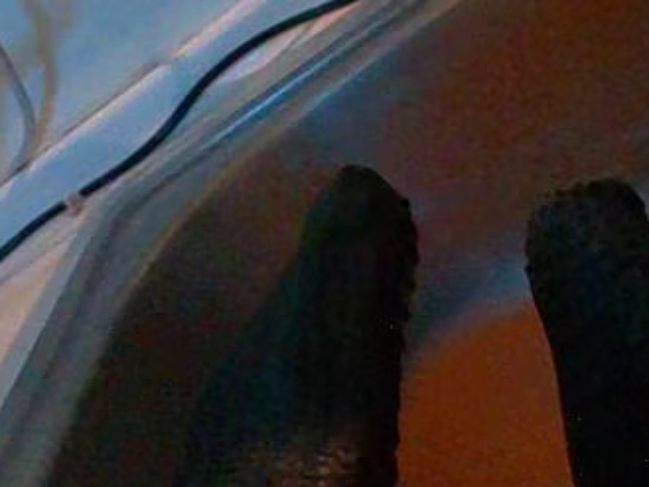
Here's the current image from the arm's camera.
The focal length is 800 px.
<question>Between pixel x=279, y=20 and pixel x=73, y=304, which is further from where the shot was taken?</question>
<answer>Pixel x=279, y=20.</answer>
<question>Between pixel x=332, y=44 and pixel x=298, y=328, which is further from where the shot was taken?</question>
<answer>Pixel x=332, y=44.</answer>
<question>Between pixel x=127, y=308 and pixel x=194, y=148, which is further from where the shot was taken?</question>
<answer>Pixel x=194, y=148.</answer>
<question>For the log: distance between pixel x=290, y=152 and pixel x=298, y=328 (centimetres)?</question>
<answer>26.2 cm.</answer>
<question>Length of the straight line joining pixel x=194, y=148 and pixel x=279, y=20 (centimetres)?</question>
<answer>9.1 cm.</answer>
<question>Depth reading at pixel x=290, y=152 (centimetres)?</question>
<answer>33.0 cm.</answer>
